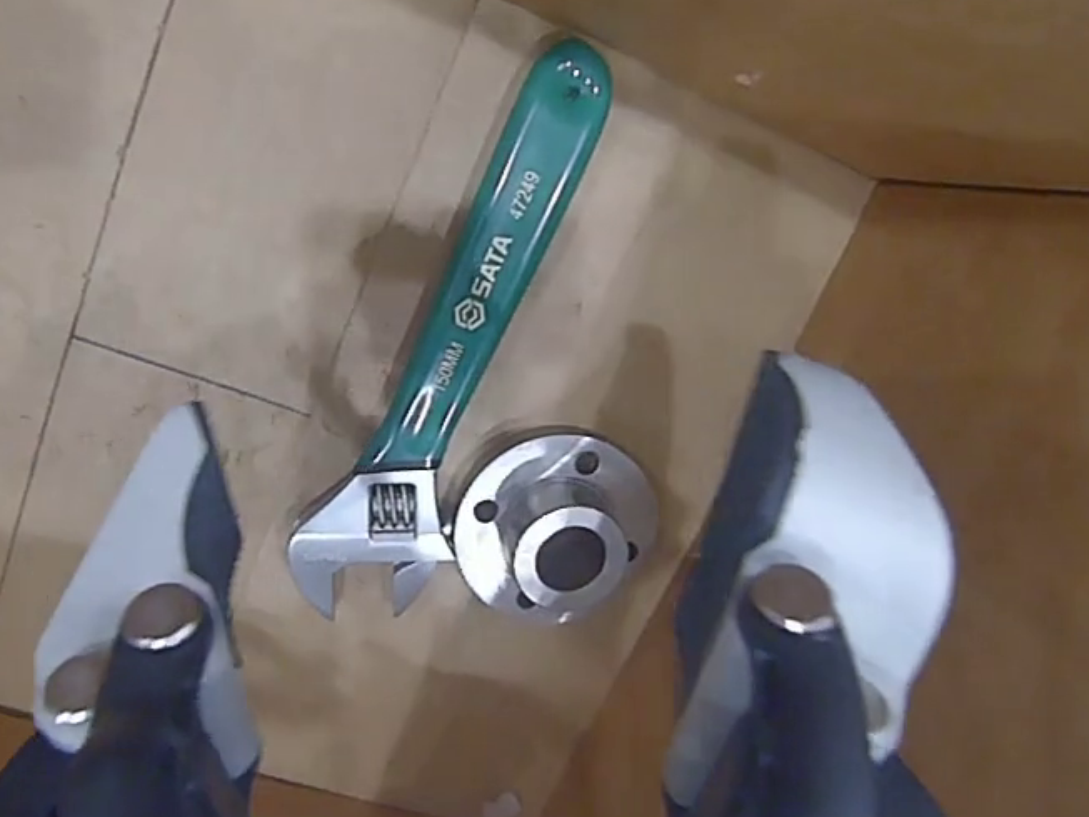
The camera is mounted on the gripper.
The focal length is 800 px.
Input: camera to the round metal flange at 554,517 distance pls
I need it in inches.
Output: 8.3 in.
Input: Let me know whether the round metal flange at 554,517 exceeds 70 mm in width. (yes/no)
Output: No.
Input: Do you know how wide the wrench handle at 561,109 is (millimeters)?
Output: 20 mm.
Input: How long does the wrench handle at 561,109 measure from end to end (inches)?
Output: 4.4 in.
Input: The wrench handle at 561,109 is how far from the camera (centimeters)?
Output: 18.2 cm.
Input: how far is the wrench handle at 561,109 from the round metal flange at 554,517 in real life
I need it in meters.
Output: 0.101 m.
